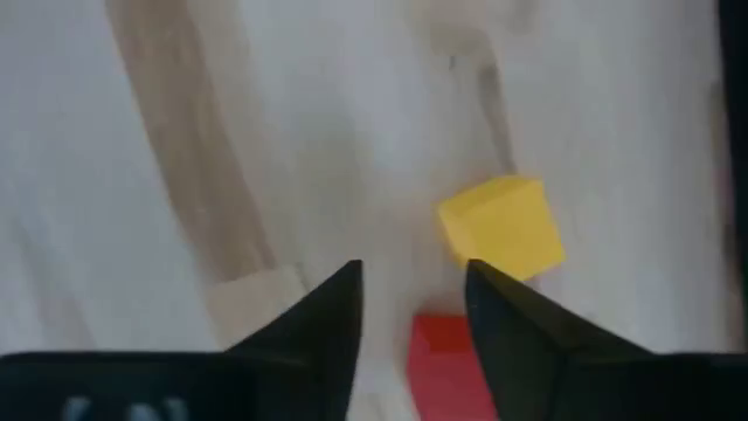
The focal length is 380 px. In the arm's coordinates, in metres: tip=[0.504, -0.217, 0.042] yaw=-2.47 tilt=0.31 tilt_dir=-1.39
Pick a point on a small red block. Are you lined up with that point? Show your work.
Small red block: at (442, 350)
Where the gripper would land: (386, 249)
Offset right in the picture: about 0.016 m
Offset up in the picture: about -0.032 m
Picture right, in the arm's axes = (cos(yaw), sin(yaw)) = (cos(-2.47), sin(-2.47)) = (-0.783, -0.622)
Picture up, in the arm's axes = (-sin(yaw), cos(yaw)) = (0.622, -0.783)
Move = offset right * picture right + offset up * picture up = 0.016 * (-0.783, -0.622) + (-0.032) * (0.622, -0.783) = (-0.032, 0.015) m
New position = tip + move = (0.504, -0.217) + (-0.032, 0.015) = (0.472, -0.202) m
Length of the move = sqrt((-0.032)^2 + 0.015^2) = 0.035 m
Lined up (within 0.02 m)? 0.035 >= 0.02, so no
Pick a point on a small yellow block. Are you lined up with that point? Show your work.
Small yellow block: at (503, 228)
Where the gripper would land: (386, 249)
Offset right in the picture: about 0.034 m
Offset up in the picture: about 0.012 m
Picture right, in the arm's axes = (cos(yaw), sin(yaw)) = (cos(-2.47), sin(-2.47)) = (-0.783, -0.622)
Picture up, in the arm's axes = (-sin(yaw), cos(yaw)) = (0.622, -0.783)
Move = offset right * picture right + offset up * picture up = 0.034 * (-0.783, -0.622) + 0.012 * (0.622, -0.783) = (-0.019, -0.031) m
New position = tip + move = (0.504, -0.217) + (-0.019, -0.031) = (0.485, -0.248) m
Length of the move = sqrt((-0.019)^2 + (-0.031)^2) = 0.036 m
Lined up (within 0.02 m)? 0.036 >= 0.02, so no
